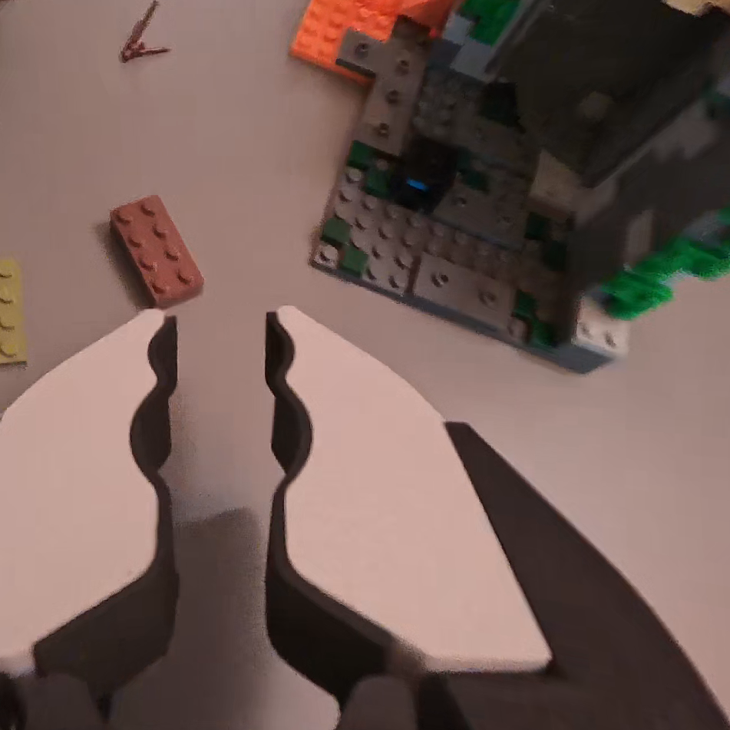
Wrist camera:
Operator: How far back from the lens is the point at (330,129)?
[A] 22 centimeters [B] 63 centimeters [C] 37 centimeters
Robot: [A] 22 centimeters
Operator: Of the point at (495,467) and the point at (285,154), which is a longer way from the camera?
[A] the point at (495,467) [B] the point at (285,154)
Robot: [B] the point at (285,154)
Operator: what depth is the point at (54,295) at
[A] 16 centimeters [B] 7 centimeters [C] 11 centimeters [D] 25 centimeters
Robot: [A] 16 centimeters
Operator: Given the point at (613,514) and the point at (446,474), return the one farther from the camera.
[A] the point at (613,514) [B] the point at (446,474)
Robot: [A] the point at (613,514)
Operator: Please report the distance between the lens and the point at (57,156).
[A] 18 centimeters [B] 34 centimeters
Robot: [A] 18 centimeters
